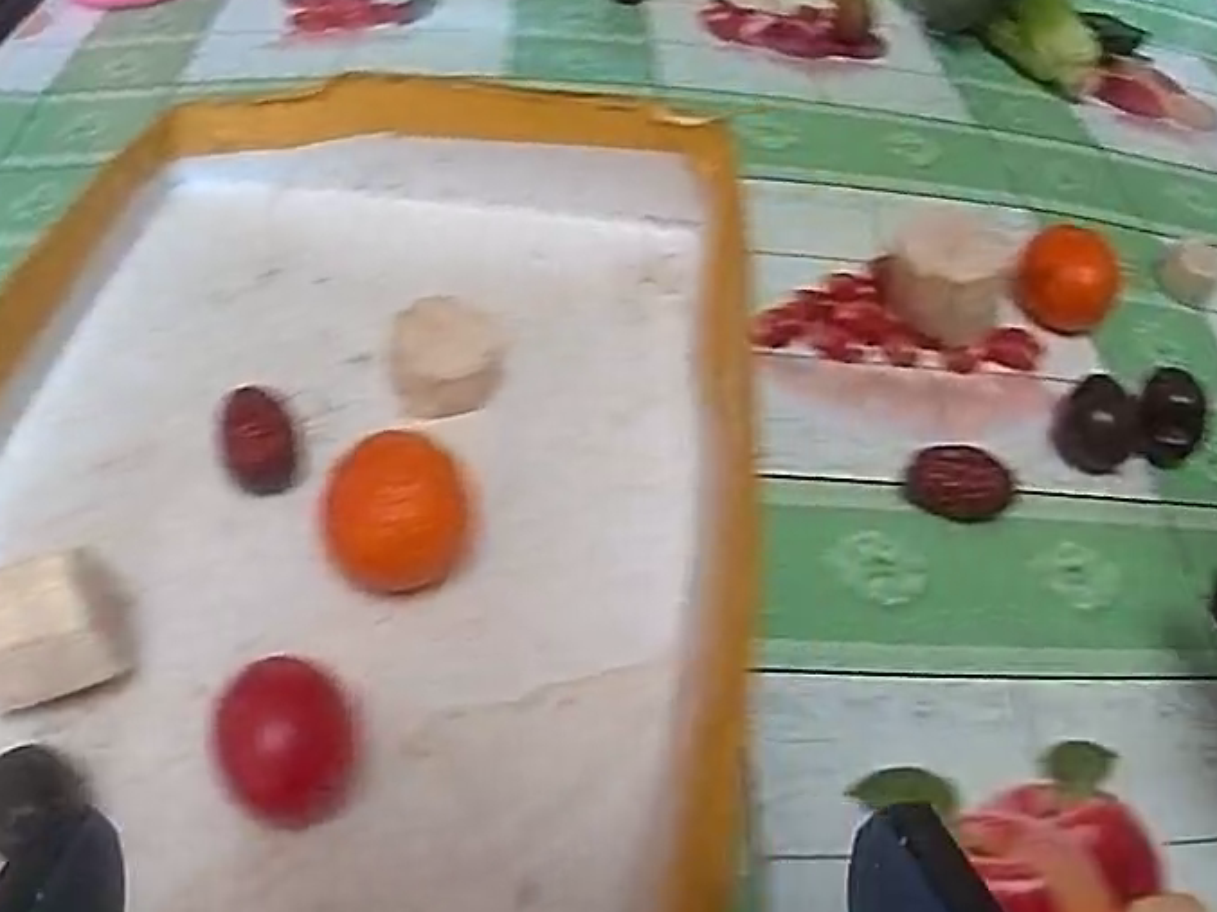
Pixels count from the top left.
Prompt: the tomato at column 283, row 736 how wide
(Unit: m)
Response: 0.027 m

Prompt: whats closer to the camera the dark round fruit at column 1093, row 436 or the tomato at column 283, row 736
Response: the tomato

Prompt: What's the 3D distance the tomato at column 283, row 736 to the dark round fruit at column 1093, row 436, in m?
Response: 0.226 m

